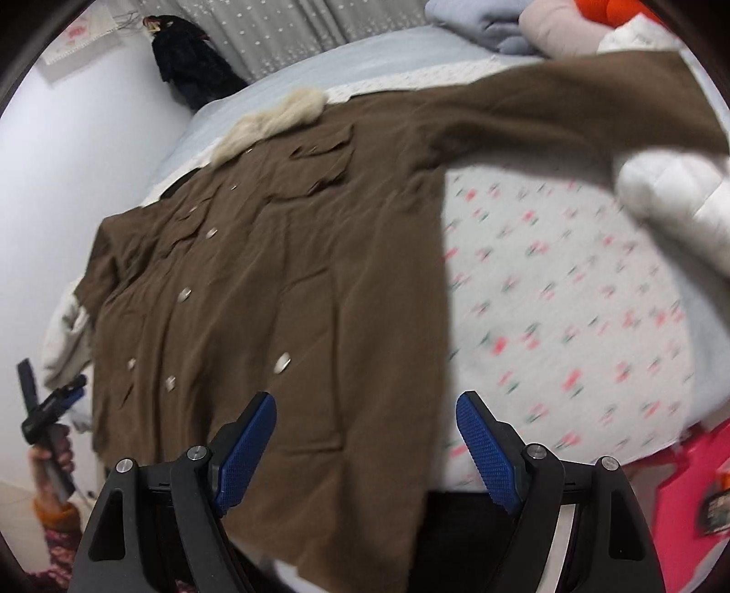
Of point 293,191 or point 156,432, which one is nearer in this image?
point 156,432

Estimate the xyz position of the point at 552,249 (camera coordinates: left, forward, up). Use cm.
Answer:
(-16.0, 19.9, 5.8)

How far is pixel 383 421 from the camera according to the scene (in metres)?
0.179

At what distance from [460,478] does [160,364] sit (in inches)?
13.19

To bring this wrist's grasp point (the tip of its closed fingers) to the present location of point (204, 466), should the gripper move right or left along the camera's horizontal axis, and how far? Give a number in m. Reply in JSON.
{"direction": "left", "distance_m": 0.048}

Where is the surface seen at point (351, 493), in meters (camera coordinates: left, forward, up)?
(0.010, 0.162, -0.119)

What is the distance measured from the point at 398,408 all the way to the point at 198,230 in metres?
0.409

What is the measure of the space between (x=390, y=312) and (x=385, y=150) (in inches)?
8.12

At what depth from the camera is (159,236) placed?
443 millimetres

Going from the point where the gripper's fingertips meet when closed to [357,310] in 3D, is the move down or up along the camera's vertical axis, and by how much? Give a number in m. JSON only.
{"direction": "up", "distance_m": 0.041}

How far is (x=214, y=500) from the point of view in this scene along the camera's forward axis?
54mm

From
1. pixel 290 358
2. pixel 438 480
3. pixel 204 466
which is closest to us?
pixel 204 466

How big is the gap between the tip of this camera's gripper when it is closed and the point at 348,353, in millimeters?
80

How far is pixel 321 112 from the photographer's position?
0.404 metres

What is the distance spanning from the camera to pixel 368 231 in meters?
0.250

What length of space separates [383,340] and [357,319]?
2.8 cm

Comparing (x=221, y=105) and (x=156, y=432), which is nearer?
(x=156, y=432)

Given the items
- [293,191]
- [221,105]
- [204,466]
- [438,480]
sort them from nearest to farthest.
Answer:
[204,466] → [438,480] → [293,191] → [221,105]

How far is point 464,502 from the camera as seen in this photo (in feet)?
0.476

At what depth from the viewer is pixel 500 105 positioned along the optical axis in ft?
0.751

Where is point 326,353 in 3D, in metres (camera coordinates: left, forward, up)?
(0.031, 0.213, -0.029)

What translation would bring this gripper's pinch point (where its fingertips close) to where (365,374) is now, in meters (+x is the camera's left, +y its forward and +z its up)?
(0.002, 0.068, -0.005)

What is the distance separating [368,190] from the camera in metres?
0.274

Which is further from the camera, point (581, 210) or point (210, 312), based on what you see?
point (210, 312)

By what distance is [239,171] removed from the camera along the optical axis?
42.4cm

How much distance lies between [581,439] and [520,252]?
0.158 metres

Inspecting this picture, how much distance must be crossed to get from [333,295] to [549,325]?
17.5 cm
